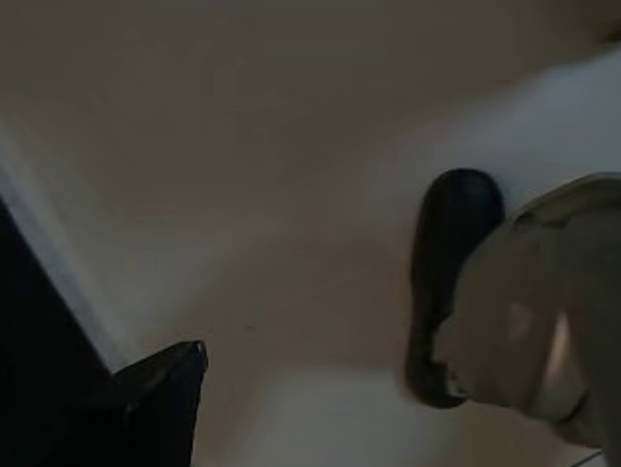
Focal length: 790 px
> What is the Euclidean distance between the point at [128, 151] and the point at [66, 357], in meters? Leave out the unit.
0.172
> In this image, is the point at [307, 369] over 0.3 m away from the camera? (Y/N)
Y
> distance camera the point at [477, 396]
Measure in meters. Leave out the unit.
0.376
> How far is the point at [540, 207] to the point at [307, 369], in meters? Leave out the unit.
0.350
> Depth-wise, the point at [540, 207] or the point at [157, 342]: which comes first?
point at [540, 207]
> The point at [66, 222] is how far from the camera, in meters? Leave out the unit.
0.629
